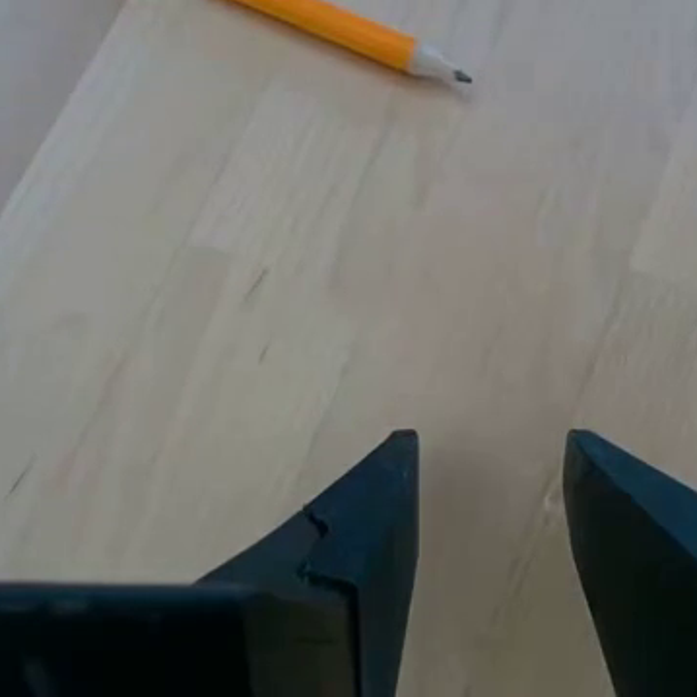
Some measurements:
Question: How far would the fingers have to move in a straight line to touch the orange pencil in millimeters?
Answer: approx. 101 millimeters

